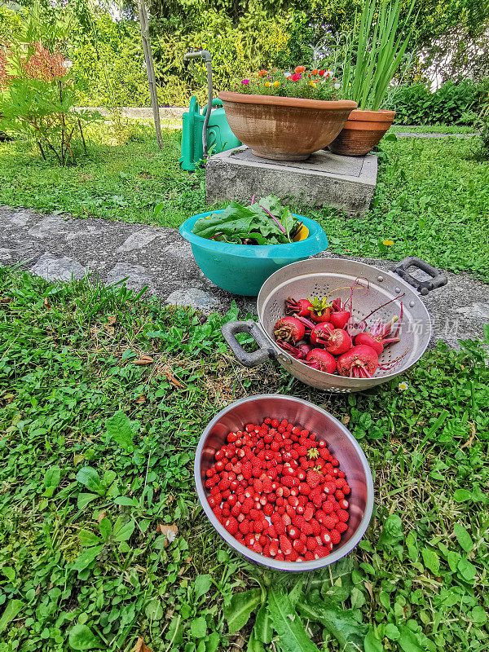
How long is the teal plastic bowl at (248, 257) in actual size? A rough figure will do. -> approximately 247 millimeters
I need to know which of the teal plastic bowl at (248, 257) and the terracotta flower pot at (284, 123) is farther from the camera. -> the terracotta flower pot
